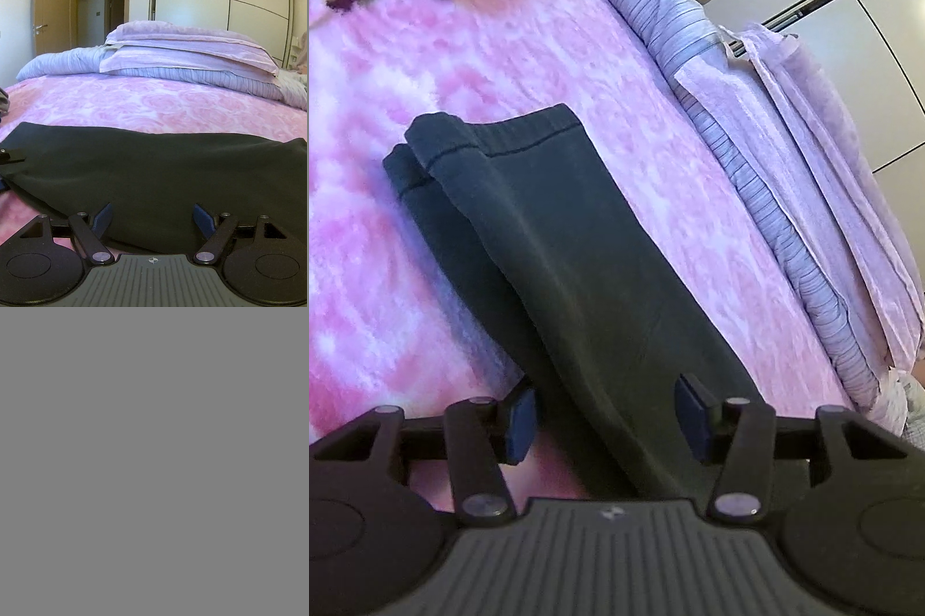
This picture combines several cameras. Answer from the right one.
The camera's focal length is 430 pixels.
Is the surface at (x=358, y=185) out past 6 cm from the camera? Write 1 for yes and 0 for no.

1

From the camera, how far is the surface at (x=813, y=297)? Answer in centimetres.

Its depth is about 74.4 cm.

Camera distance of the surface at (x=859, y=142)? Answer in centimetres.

Maybe 65.8 cm.

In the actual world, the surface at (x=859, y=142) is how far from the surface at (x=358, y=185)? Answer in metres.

~0.796 m

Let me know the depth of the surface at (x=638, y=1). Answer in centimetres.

It's about 62.8 cm away.

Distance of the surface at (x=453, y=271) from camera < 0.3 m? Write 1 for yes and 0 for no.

1

